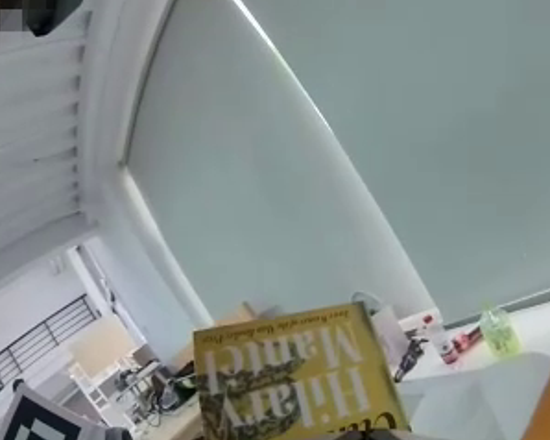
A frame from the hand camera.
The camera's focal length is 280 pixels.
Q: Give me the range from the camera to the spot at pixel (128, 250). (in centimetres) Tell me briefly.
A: That's 265 cm.
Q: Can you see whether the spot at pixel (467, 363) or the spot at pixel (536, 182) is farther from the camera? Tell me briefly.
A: Farther: the spot at pixel (467, 363)
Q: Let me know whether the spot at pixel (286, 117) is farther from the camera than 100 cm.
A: yes
